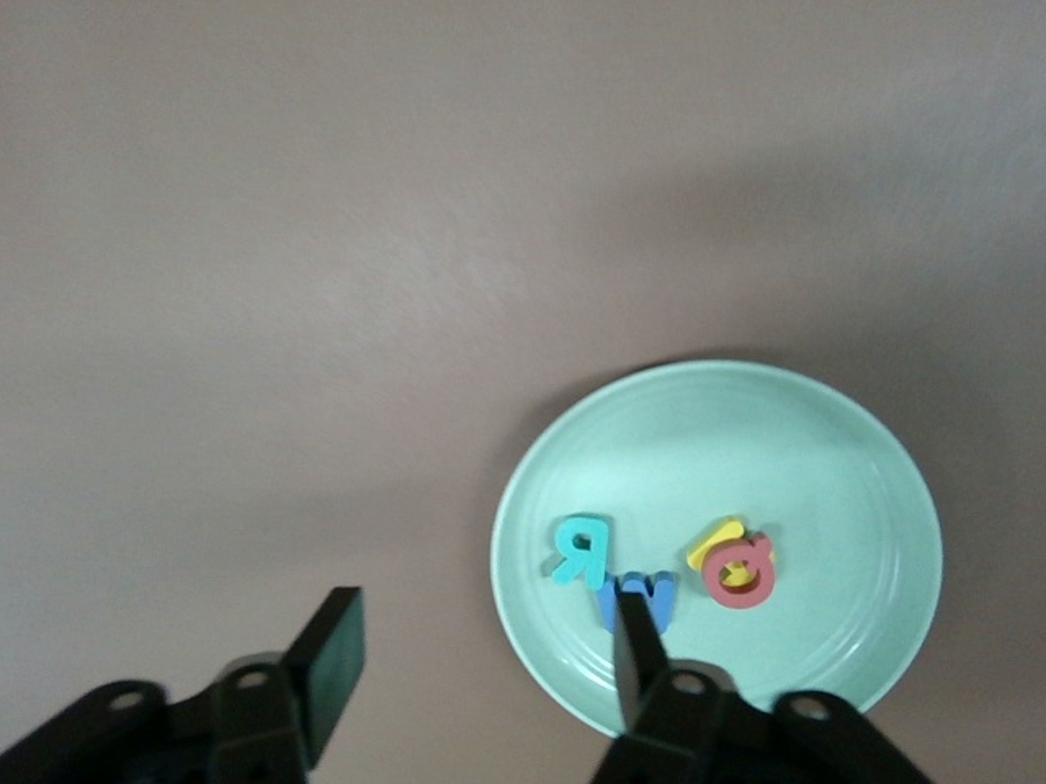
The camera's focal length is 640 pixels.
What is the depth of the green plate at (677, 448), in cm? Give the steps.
True size: about 19.8 cm
Opposite edges: (492, 563), (937, 519)
Size in the image = sqrt((937 - 492)^2 + (563 - 519)^2) = 447 px
Depth = focal length * true size / size in the image = 640 * 19.8 / 447 = 28.3 cm
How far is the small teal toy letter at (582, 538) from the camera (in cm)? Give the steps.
True size: about 3.1 cm
Opposite edges: (579, 574), (584, 515)
Size in the image = sqrt((584 - 579)^2 + (574 - 515)^2) = 59 px
Depth = focal length * true size / size in the image = 640 * 3.1 / 59 = 33.6 cm
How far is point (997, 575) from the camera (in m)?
0.30
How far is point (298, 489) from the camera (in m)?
0.34
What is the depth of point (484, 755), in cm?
35.9
